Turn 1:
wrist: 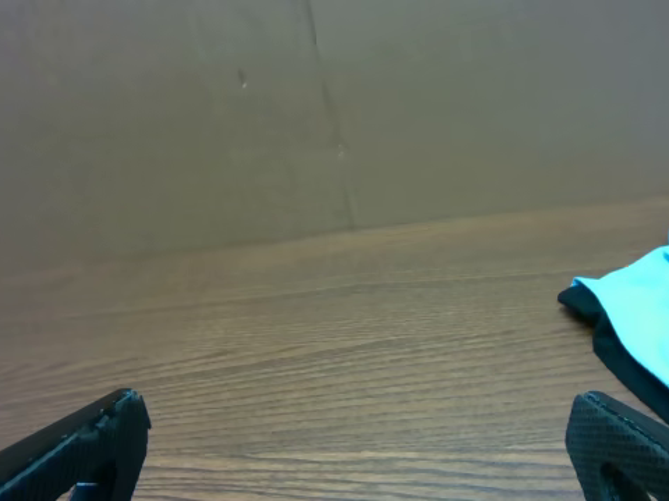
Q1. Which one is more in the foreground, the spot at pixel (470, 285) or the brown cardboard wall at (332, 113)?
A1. Going with the spot at pixel (470, 285).

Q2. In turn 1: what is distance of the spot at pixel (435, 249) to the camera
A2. It's about 55.1 cm away.

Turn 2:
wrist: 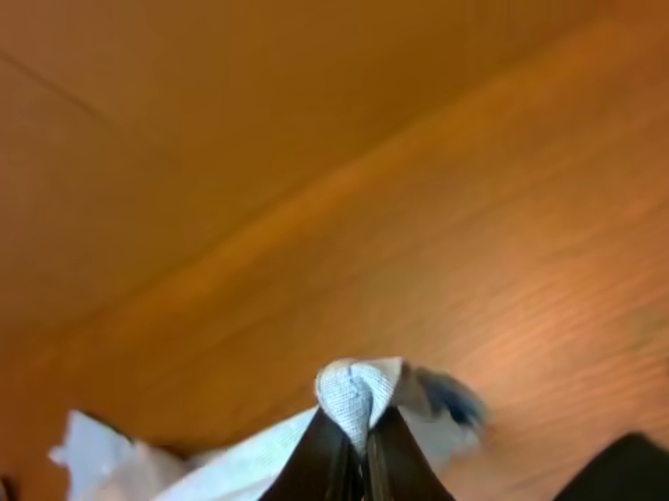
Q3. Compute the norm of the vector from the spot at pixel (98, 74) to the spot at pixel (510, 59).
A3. About 48.2 cm apart.

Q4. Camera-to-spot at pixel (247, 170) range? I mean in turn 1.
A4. Close to 63.2 cm.

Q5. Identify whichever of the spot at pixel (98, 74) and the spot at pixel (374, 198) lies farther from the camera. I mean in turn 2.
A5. The spot at pixel (374, 198).

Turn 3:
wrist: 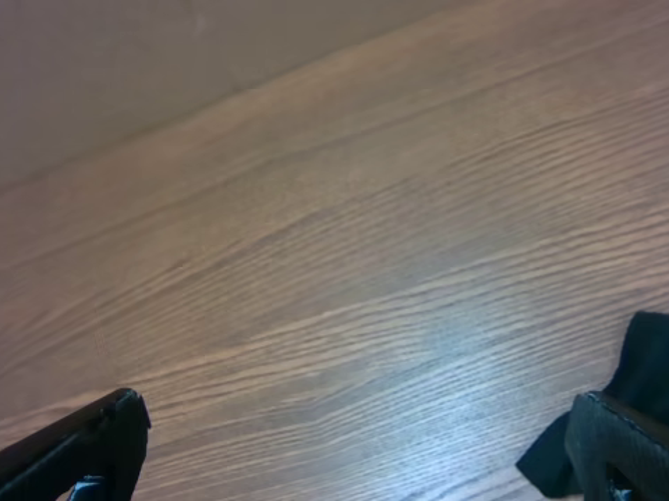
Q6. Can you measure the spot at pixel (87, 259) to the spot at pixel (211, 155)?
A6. Close to 20.2 cm.

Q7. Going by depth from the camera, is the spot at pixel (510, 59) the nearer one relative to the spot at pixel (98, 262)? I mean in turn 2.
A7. Yes

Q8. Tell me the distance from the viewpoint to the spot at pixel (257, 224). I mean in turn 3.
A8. Around 51.4 cm.

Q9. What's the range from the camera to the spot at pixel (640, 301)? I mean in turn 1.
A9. 34.4 cm or so.

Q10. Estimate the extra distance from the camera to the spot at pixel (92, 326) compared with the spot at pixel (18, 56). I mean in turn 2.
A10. Close to 37.4 cm.

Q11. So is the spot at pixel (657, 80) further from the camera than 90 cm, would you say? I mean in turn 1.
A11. No

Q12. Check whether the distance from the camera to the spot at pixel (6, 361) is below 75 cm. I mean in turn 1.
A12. Yes

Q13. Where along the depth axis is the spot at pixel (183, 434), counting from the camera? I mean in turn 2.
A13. About 62.1 cm.

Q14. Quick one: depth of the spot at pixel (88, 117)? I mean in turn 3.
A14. That's 63.7 cm.

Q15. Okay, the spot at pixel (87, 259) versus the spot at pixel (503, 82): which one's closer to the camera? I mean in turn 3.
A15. Pretty sure it's the spot at pixel (503, 82).

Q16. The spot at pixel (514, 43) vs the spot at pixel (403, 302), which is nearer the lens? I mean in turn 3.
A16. The spot at pixel (403, 302), by the look of it.

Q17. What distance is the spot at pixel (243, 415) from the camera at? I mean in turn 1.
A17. Looks like 36.7 cm.

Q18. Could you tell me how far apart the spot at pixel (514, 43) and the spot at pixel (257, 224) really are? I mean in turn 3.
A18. I'd say 37.2 cm.

